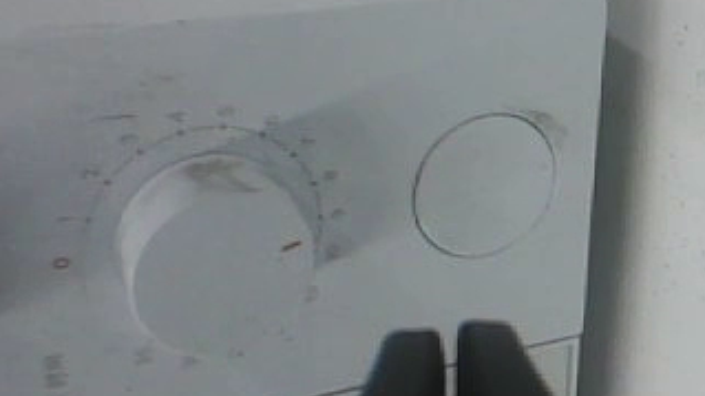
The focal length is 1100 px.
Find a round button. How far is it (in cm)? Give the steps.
Position in the image: (482, 189)
Edges: (429, 240), (539, 130)
Apparent size = sqrt((539 - 429)^2 + (240 - 130)^2) = 156 px
Real size ≈ 3.5 cm
Distance from the camera = focal length * real size / apparent size = 1100 * 3.5 / 156 = 24.7 cm
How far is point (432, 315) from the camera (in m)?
0.256
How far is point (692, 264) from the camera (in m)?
0.256
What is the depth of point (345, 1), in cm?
22.4
